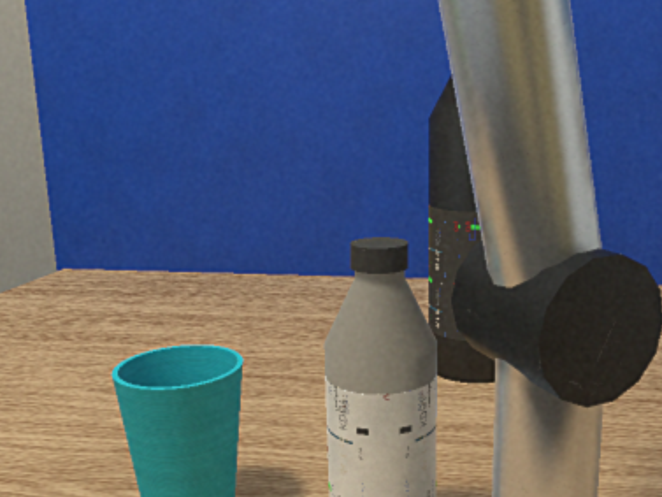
- Could you estimate how far the point at (541, 374) is from the camera, in inches?
= 11.0
- Which one is more distant from the lens: the point at (590, 338) or the bottle at (381, 418)?
= bottle at (381, 418)
- Is the separation between the cup at (183, 436) and the camera under 9 in? (yes/no)
= no
- Work out how far the point at (422, 280) is from the camera's viewpoint. Give it in inches.
= 39.8
- Which is closer: the point at (585, 459), the point at (457, 410)?
= point at (585, 459)
- dist the cup at (183, 436) to the bottle at (381, 418), in inches?
= 4.5
- How far into the scene is the point at (446, 475), counting from the camera, in inches?
= 18.8
